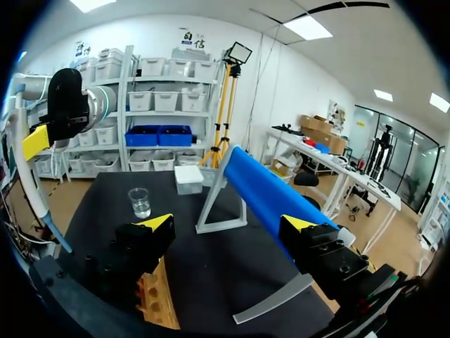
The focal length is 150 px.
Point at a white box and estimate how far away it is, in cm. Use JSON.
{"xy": [189, 177], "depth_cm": 56.9}
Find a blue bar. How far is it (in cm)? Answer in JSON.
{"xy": [256, 186], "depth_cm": 23.5}
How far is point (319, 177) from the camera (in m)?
2.80
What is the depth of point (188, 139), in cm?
173.9
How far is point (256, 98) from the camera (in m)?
2.44
